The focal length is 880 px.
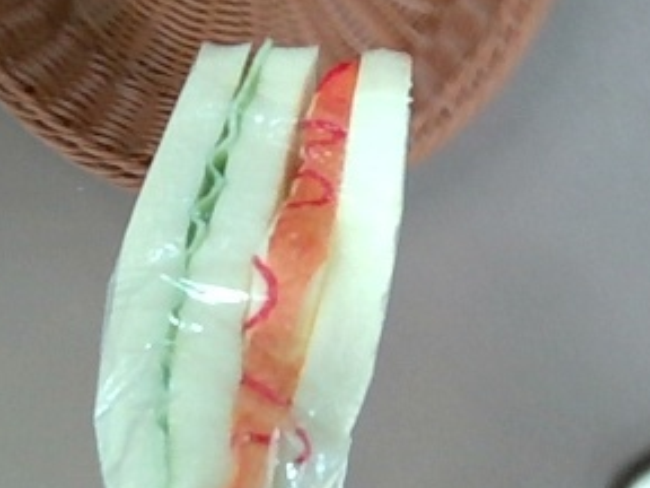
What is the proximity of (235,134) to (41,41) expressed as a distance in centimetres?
30.8

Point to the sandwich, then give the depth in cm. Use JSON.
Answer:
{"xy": [256, 310], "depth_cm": 13.4}

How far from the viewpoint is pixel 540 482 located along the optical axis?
0.498m

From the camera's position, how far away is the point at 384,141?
0.150 meters

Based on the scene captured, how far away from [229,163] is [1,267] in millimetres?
398

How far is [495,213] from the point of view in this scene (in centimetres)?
44.8

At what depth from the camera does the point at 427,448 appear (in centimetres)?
50.2

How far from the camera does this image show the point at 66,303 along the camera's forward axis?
507 mm

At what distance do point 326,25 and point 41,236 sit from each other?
20.4 centimetres

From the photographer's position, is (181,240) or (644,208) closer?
(181,240)

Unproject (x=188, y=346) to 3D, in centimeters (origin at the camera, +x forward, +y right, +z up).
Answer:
(13.2, -2.0, -1.5)

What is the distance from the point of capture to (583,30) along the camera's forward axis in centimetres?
40.9

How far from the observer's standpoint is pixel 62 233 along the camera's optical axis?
492 mm

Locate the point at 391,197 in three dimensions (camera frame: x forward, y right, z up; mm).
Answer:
(146, 11, 8)

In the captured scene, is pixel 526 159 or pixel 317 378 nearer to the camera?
pixel 317 378

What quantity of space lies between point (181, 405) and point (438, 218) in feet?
1.107

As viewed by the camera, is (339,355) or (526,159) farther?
(526,159)

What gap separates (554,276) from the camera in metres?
0.455
